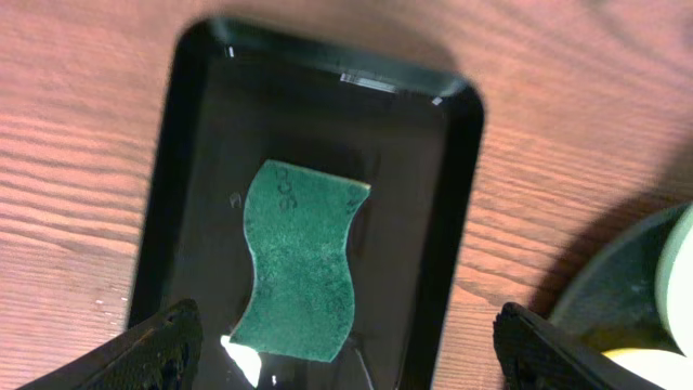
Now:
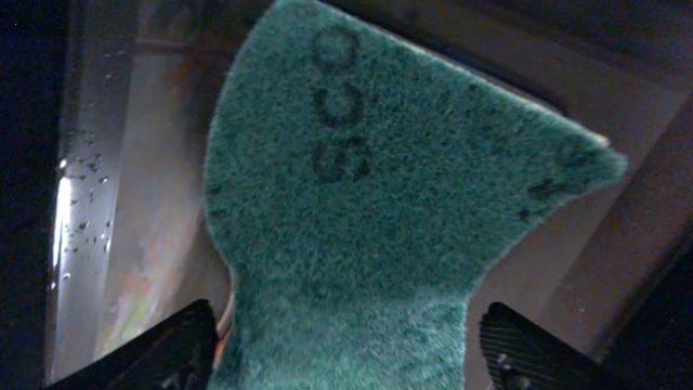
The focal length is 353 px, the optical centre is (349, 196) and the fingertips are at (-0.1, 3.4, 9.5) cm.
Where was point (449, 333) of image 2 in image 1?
[341, 266]
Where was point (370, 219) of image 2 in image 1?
[299, 221]
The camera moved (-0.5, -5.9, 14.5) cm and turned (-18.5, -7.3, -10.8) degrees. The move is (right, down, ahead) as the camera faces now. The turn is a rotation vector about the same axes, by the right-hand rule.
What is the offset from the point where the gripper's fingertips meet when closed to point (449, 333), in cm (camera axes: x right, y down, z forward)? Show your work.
In image 1: (341, 266)
Lens distortion: small
With the camera's turn undone = (341, 266) rotated by (18.5, 7.3, 10.8) degrees = (384, 153)
Parallax in y = 153 - 333 = -180 px
Pixels from centre = 153 - 196 = -43 px
Depth = (focal length × move down - pixels from centre × move ahead) / parallax = (353 × (-5.9) - (-43) × 14.5) / (-180) = (-2082.7 - (-623.5)) / (-180) = -1459.2 / (-180) = 8.1 cm
Right of the camera = (x - centre x) × depth / focal length = (449 - 349) × 8.1 / 353 = 2.3 cm
Down from the camera = (y - centre y) × depth / focal length = (333 - 196) × 8.1 / 353 = 3.1 cm
Offset = (right, down, depth) - fingertips = (2.3, 3.1, 8.1) - (-0.1, 3.4, 9.5) = (2.4, -0.3, -1.4) cm
Between the fingers? maybe
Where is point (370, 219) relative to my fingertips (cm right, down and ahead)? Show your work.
In image 1: (299, 221)
Lens distortion: small
With the camera's turn undone = (299, 221) rotated by (18.5, 7.3, 10.8) degrees = (351, 100)
Parallax in y = 100 - 219 = -119 px
Pixels from centre = 100 - 196 = -96 px
Depth = (focal length × move down - pixels from centre × move ahead) / parallax = (353 × (-5.9) - (-96) × 14.5) / (-119) = (-2082.7 - (-1392)) / (-119) = -690.7 / (-119) = 5.8 cm
Right of the camera = (x - centre x) × depth / focal length = (370 - 349) × 5.8 / 353 = 0.3 cm
Down from the camera = (y - centre y) × depth / focal length = (219 - 196) × 5.8 / 353 = 0.4 cm
Offset = (right, down, depth) - fingertips = (0.3, 0.4, 5.8) - (-0.1, 3.4, 9.5) = (0.4, -3.0, -3.7) cm
Between the fingers? no
